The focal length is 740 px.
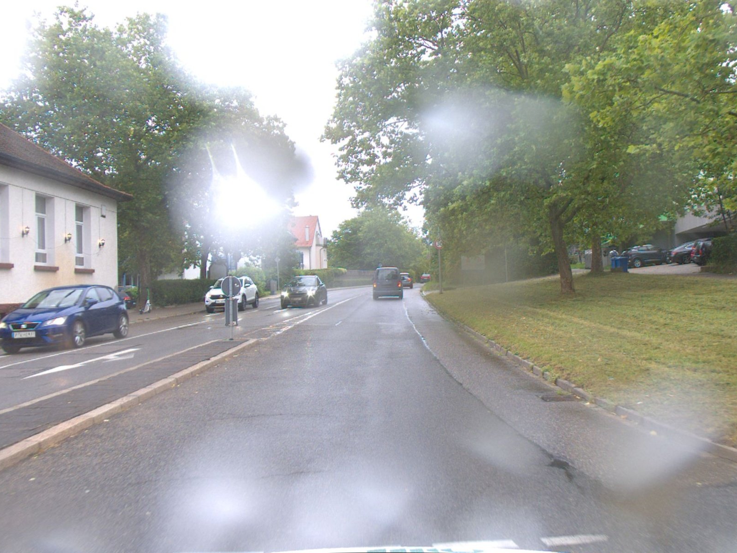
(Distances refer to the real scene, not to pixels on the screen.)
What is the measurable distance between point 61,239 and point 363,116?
39.5 ft

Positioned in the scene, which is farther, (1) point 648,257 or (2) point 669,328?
(1) point 648,257

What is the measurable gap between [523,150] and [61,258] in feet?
56.7

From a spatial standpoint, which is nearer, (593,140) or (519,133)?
(593,140)

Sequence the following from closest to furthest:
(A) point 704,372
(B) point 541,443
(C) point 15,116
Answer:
(B) point 541,443 < (A) point 704,372 < (C) point 15,116

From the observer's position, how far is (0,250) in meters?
24.1

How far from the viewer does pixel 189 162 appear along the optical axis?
35.3 m

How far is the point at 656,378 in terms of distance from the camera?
938cm

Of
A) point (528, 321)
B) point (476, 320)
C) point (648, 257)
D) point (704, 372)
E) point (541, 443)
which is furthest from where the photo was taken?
point (648, 257)

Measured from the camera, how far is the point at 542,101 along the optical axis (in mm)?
19879

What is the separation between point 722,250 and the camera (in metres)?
37.0

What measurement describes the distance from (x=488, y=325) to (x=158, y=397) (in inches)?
444

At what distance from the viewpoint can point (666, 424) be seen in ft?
24.2

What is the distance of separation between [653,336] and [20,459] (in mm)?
11042

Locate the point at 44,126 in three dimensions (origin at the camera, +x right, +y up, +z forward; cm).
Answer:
(-1432, 631, 3328)

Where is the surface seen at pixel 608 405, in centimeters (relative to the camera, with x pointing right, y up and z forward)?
(278, -142, 858)

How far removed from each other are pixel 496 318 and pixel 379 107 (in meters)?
8.82

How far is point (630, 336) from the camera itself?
13.9m

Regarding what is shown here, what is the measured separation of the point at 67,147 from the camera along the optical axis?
33.7 meters

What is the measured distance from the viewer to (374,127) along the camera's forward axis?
83.0ft

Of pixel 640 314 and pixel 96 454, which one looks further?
pixel 640 314

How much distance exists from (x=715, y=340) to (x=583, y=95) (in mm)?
4513

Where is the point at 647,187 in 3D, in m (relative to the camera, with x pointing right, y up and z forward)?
(9.49, 2.87, 24.99)
